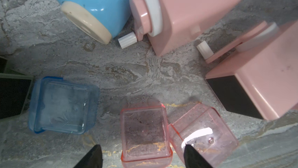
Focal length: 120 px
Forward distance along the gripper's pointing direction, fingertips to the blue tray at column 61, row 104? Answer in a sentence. The fingertips would draw even with the blue tray at column 61, row 104 after a forward move of 3.6 cm.
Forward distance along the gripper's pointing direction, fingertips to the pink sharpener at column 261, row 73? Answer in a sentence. The fingertips would draw even with the pink sharpener at column 261, row 73 after a forward move of 2.8 cm.
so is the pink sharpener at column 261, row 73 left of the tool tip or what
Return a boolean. False
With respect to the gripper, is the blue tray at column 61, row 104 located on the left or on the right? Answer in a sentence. For alignment with the blue tray at column 61, row 104, the direction of travel is left.
